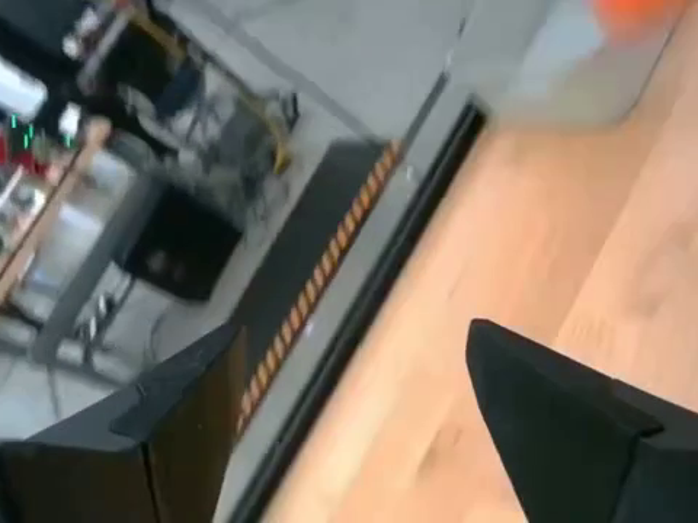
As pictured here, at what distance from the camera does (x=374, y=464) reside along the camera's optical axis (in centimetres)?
36.5

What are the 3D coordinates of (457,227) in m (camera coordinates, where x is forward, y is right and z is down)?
(0.426, 0.095, -0.030)

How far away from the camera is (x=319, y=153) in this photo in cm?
242.7

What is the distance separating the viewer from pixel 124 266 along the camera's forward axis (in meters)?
2.262

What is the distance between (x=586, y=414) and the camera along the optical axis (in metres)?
0.069

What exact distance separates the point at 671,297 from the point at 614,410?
0.897ft

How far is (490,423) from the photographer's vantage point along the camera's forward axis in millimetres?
99

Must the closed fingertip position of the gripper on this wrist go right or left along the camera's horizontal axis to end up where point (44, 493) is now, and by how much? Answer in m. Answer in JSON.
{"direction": "left", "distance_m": 0.029}

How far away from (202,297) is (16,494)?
8.615 ft

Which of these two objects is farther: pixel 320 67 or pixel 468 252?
pixel 320 67

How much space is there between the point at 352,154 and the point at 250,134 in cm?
106.1

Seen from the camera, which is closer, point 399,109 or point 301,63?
point 399,109

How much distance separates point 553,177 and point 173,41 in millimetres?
2717

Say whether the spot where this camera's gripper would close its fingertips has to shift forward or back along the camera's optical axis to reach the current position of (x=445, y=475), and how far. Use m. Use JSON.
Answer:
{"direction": "forward", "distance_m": 0.215}

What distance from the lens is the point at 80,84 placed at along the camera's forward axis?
2.384m

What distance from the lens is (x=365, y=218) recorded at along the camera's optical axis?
191.3 centimetres

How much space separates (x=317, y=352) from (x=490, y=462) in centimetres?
18.7

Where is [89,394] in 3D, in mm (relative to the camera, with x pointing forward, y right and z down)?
(2698, -1554, 797)

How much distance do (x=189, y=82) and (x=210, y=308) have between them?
147.3 centimetres

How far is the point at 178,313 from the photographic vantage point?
266.2cm

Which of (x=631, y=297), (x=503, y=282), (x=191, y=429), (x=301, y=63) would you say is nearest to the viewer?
(x=191, y=429)

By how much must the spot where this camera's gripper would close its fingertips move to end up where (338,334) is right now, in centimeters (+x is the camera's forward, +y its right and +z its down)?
(32.4, -1.3, 4.7)

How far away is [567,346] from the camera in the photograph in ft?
1.038

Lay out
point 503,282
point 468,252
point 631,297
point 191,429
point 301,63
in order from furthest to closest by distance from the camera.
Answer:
point 301,63
point 468,252
point 503,282
point 631,297
point 191,429

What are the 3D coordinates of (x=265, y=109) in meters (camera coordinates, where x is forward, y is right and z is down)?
(2.945, -0.530, -0.957)

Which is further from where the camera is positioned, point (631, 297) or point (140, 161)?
point (140, 161)

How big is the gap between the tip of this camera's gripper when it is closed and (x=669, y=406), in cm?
5.9
